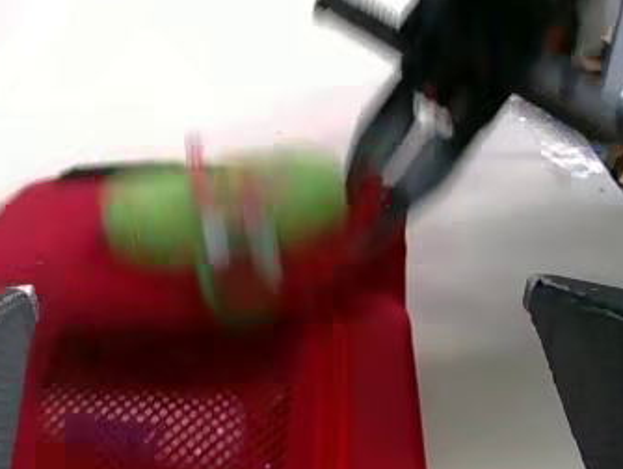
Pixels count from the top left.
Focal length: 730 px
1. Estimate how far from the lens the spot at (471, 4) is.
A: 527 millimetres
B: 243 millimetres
B
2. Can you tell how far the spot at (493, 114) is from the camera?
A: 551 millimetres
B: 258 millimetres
B
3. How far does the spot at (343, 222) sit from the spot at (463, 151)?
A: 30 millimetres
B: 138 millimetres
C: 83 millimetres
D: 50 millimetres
D
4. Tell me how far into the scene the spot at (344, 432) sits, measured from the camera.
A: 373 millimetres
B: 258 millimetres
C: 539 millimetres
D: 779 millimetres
B
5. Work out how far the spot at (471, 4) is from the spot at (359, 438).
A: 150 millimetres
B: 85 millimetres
A
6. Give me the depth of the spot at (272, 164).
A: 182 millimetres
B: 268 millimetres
B
